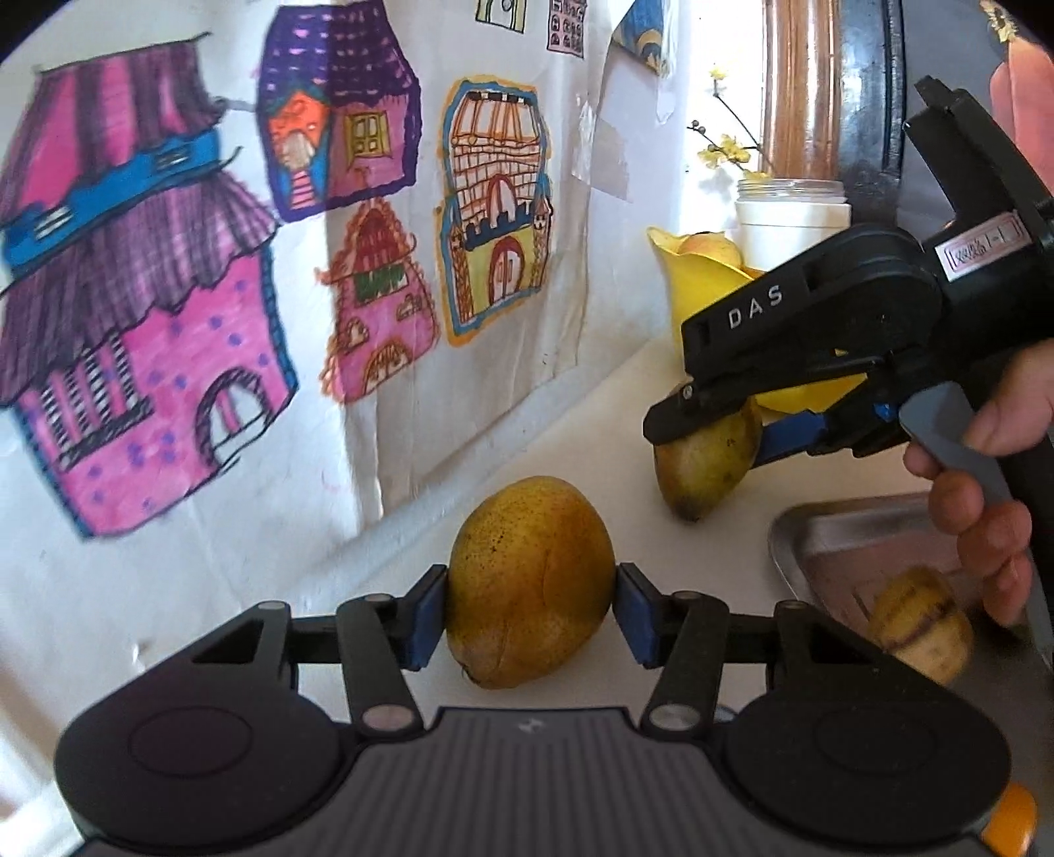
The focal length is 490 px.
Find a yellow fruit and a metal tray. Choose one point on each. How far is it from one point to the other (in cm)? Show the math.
Yellow fruit: pixel (532, 560), depth ≈ 12.7 cm
Metal tray: pixel (836, 554), depth ≈ 19.8 cm
Offset across the image ≈ 14.7 cm
Depth offset = 19.8 - 12.7 = 7.1 cm
Distance = √(offset across the image² + depth offset²) = √(14.7² + 7.1²) = 16.3 cm
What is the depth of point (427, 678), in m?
0.149
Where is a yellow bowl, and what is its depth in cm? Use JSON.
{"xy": [697, 278], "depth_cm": 28.2}
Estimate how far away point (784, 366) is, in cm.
15.0
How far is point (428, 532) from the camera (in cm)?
20.4
